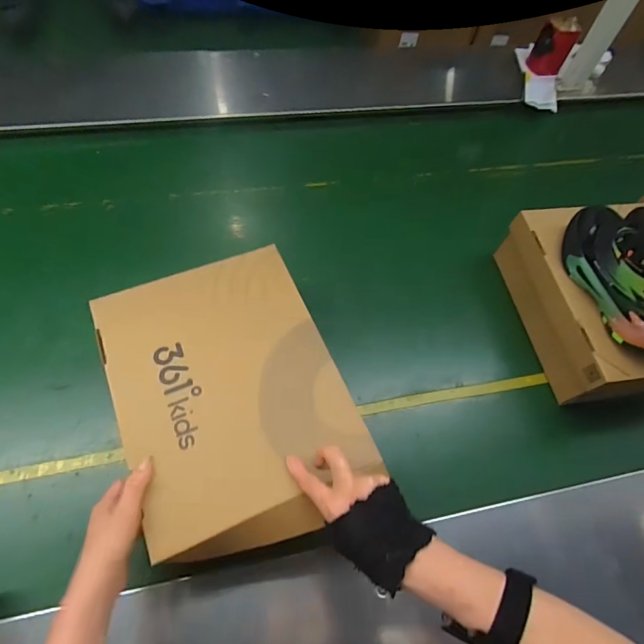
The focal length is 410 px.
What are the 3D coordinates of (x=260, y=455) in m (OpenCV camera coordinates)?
(-0.066, 0.143, 0.444)

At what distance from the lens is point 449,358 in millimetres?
659

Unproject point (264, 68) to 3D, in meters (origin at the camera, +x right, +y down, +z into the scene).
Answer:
(-0.328, -1.438, 2.338)

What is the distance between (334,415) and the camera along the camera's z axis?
1.539ft

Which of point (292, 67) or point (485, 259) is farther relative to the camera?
point (292, 67)

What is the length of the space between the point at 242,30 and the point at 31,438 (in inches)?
94.03

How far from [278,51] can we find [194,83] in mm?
1551

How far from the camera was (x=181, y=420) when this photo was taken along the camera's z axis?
45.6cm

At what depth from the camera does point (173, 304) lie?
52.0 cm

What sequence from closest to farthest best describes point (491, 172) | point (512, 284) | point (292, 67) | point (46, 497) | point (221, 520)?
point (221, 520) < point (46, 497) < point (512, 284) < point (491, 172) < point (292, 67)

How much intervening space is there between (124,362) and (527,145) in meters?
0.983

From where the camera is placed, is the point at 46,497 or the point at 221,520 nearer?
the point at 221,520

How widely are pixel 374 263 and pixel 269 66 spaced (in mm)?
2108

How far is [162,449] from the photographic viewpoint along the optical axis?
43.8 cm

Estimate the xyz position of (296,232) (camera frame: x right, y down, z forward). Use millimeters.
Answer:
(-47, -167, 768)

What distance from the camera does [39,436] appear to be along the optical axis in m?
0.555

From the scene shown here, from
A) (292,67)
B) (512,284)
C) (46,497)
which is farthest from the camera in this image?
(292,67)

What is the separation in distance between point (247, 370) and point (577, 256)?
1.635ft

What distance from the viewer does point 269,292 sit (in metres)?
0.544

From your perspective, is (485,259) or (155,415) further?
(485,259)

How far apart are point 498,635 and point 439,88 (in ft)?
8.309

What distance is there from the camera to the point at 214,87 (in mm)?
1013

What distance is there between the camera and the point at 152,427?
0.448m
